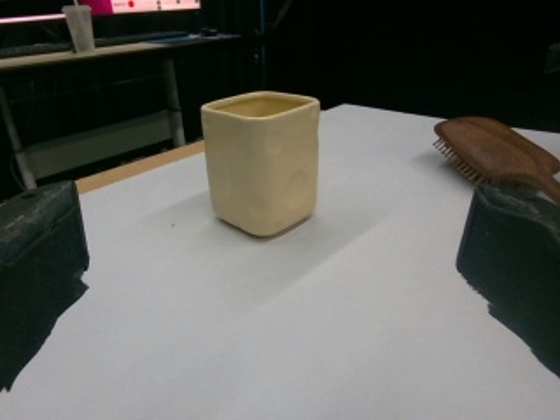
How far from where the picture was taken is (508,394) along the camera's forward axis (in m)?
0.209

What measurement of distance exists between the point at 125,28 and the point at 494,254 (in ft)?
6.763

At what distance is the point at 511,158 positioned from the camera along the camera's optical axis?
0.407 metres

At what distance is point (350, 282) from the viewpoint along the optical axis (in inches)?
11.35

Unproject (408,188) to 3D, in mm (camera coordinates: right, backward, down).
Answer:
(139, -428, -24)

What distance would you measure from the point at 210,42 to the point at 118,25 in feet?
2.325

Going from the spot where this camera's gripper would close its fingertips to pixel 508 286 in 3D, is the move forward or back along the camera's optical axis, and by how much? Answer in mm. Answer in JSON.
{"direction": "back", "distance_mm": 33}

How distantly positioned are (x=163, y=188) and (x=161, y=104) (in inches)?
67.82

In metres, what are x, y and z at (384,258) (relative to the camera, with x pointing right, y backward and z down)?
(0.083, -0.316, 0.039)

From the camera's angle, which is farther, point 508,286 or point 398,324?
point 398,324

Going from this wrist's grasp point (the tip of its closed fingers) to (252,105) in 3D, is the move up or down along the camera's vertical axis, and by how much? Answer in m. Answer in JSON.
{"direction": "up", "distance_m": 0.095}

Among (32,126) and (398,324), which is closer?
(398,324)

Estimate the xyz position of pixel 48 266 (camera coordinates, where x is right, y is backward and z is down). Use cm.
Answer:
(-4.7, -7.3, 1.2)

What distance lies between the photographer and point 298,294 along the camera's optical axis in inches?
10.87

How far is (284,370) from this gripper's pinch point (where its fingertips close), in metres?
0.148

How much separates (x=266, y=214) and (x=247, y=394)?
15.2 cm

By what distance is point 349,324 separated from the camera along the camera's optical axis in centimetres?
25.1

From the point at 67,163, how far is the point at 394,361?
173.5 cm

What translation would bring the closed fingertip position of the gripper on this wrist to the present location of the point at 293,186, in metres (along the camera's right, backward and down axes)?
(0.016, -0.221, -0.016)

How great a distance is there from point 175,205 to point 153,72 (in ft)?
5.725

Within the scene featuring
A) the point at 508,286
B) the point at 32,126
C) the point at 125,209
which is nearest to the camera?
the point at 508,286

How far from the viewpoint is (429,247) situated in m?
0.328

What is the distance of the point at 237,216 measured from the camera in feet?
1.107

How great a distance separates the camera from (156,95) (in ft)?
6.439

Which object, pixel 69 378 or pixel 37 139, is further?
pixel 37 139

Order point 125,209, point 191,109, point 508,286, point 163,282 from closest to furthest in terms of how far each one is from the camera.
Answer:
point 508,286 → point 163,282 → point 125,209 → point 191,109

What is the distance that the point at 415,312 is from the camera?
261mm
